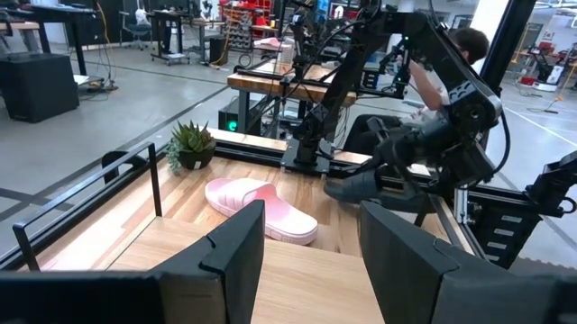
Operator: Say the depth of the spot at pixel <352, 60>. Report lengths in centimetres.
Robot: 61.6 centimetres.
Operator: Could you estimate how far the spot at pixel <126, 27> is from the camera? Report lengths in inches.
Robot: 193.1 inches.
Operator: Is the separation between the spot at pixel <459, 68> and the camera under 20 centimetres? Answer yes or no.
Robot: No.
